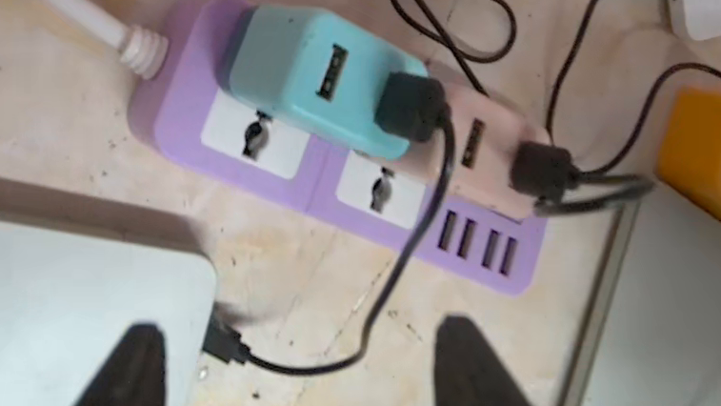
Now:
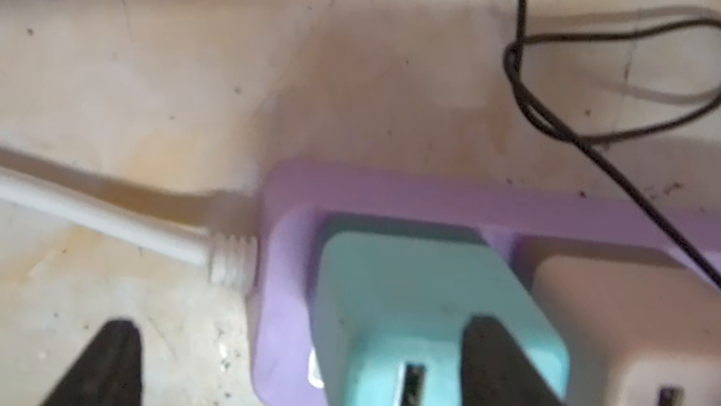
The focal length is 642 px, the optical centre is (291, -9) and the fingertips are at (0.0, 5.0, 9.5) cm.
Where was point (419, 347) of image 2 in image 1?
[344, 34]
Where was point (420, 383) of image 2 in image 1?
[340, 64]
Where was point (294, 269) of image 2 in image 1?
[210, 48]
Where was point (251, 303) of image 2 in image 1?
[151, 87]
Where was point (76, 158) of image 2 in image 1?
out of view
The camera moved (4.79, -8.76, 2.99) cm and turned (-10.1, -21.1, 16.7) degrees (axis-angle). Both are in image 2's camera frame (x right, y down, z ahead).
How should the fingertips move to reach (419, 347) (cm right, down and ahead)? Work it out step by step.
Match in image 1: (344, 34)
Lens distortion: small
Without the rotation = (344, 34) rotated by (10.1, 21.1, -16.7) degrees = (594, -137)
Parallax in y = -137 - 347 = -484 px
Pixels from centre = -137 - (-9) = -128 px
Depth = (focal length * move down - pixels from centre * move ahead) / parallax = (642 * (-8.76) - (-128) * 2.99) / (-484) = (-5623.92 - (-382.72)) / (-484) = -5241.2 / (-484) = 10.8 cm
Right of the camera: about 2.1 cm
Down from the camera: about 5.6 cm
Offset = (right, down, depth) - fingertips = (2.1, 5.6, 10.8) - (0.0, 5.0, 9.5) = (2.1, 0.6, 1.3) cm
If I closed now, would that point be between the fingertips? maybe
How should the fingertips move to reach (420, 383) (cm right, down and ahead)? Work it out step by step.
Match in image 1: (340, 64)
Lens distortion: small
Without the rotation = (340, 64) rotated by (10.1, 21.1, -16.7) degrees = (598, -104)
Parallax in y = -104 - 383 = -487 px
Pixels from centre = -104 - (-9) = -95 px
Depth = (focal length * move down - pixels from centre * move ahead) / parallax = (642 * (-8.76) - (-95) * 2.99) / (-487) = (-5623.92 - (-284.05)) / (-487) = -5339.87 / (-487) = 11.0 cm
Right of the camera: about 2.2 cm
Down from the camera: about 6.3 cm
Offset = (right, down, depth) - fingertips = (2.2, 6.3, 11.0) - (0.0, 5.0, 9.5) = (2.2, 1.3, 1.5) cm
If I closed now, would that point be between the fingertips? maybe
